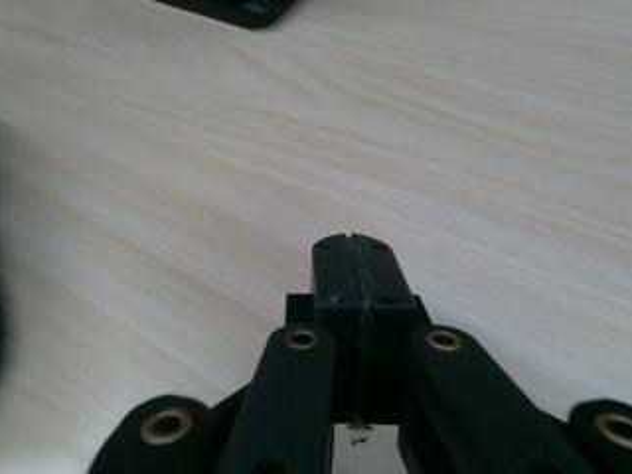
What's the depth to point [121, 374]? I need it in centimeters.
14.7
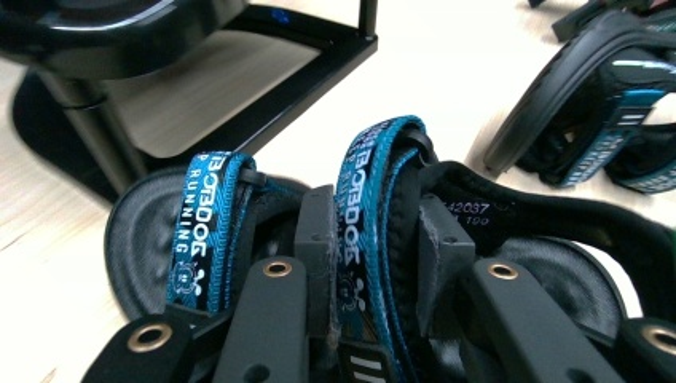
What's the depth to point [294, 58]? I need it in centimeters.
32.3
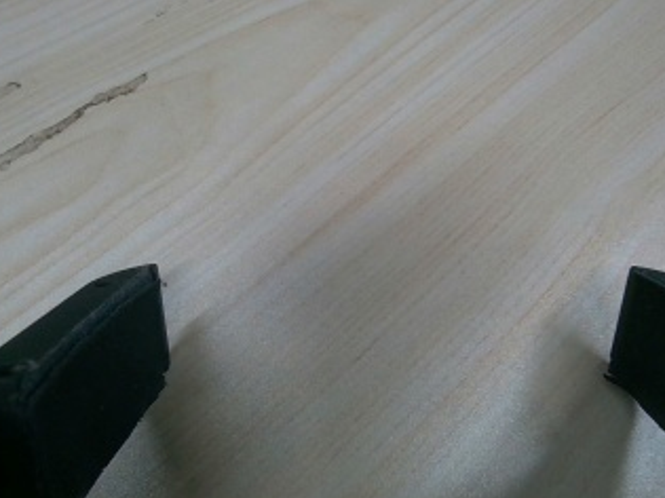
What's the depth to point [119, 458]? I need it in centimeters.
9.6
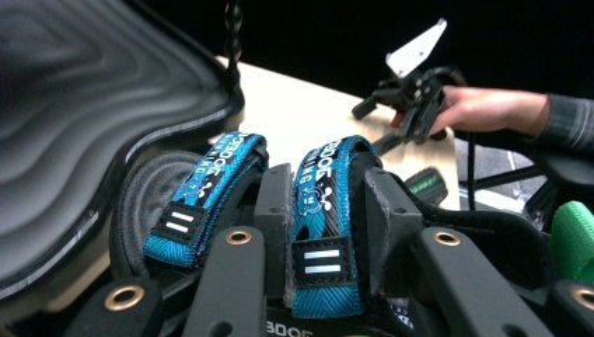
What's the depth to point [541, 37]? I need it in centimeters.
112.6
